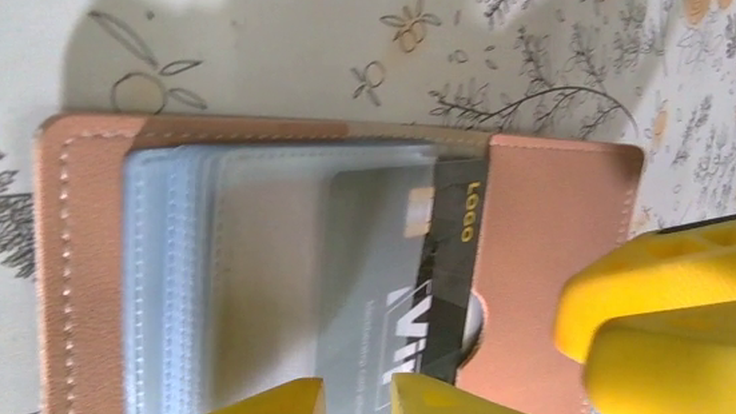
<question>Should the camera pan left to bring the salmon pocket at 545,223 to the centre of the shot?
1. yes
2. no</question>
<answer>2</answer>
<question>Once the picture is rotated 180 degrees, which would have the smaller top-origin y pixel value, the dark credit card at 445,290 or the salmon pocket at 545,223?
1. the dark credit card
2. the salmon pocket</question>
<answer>1</answer>
